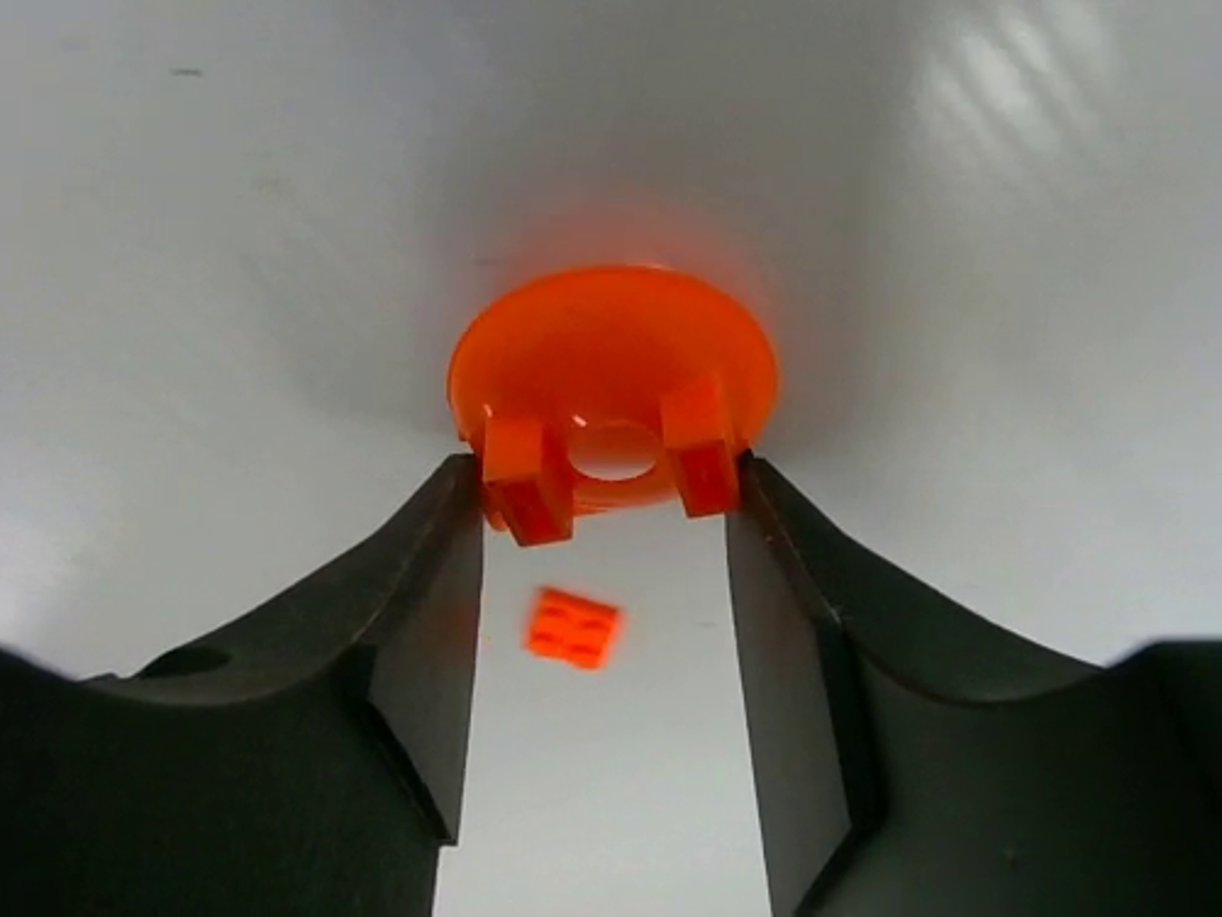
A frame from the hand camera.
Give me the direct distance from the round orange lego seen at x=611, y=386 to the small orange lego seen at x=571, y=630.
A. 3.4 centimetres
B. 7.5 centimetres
B
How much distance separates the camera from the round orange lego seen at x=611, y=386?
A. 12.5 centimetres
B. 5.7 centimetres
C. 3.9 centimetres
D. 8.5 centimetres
A
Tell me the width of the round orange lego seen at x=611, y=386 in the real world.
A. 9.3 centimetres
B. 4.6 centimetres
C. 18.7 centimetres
B
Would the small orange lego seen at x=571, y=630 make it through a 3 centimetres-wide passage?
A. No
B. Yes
B
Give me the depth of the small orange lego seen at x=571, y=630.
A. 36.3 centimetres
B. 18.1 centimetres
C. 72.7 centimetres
B
